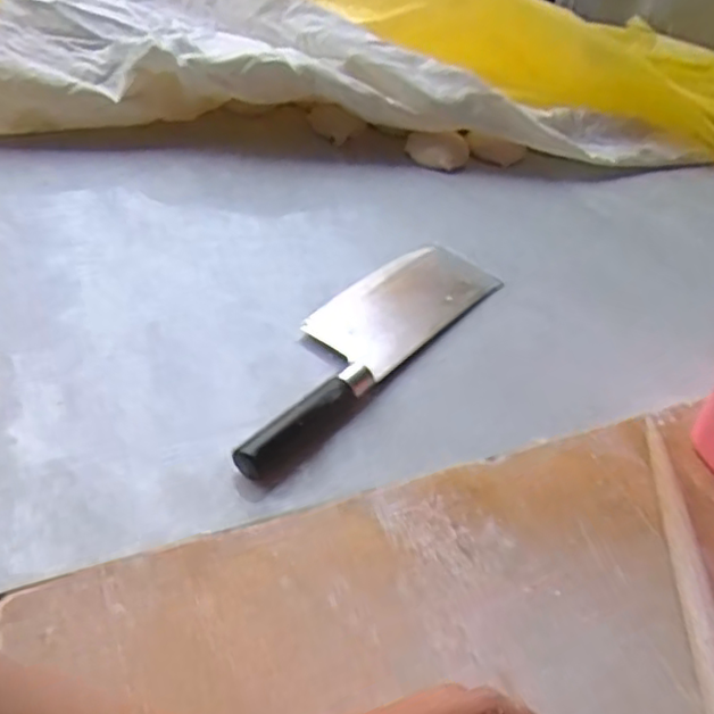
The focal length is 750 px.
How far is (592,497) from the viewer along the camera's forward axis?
0.488 metres

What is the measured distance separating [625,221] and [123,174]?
0.484 metres

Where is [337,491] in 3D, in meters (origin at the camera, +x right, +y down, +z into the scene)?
(-0.013, 0.086, 0.478)

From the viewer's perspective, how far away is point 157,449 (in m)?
0.485

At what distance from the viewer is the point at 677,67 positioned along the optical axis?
86.5cm

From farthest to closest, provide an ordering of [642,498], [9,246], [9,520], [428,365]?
1. [9,246]
2. [428,365]
3. [642,498]
4. [9,520]

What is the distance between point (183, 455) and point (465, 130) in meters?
0.478

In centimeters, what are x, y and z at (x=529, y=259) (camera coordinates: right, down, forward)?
(15.4, -8.7, 67.2)

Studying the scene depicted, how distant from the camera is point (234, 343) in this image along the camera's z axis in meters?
0.561

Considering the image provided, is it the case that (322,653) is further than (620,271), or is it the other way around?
(620,271)

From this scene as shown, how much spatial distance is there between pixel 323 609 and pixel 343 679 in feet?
0.136

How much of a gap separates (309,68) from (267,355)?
30.7 centimetres

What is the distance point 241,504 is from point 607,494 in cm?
23.6

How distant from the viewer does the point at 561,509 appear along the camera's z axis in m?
0.478

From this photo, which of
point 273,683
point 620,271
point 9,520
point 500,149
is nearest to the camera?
point 273,683

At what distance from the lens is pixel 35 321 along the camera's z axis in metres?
0.545

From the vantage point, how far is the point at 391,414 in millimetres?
522

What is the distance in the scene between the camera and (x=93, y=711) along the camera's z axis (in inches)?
11.55

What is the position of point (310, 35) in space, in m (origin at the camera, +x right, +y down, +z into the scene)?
(-0.047, -0.331, 0.773)

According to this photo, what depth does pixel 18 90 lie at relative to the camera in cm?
69.5

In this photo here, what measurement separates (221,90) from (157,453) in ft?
1.333

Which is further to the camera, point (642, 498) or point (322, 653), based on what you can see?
point (642, 498)

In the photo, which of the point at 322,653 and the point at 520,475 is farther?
the point at 520,475
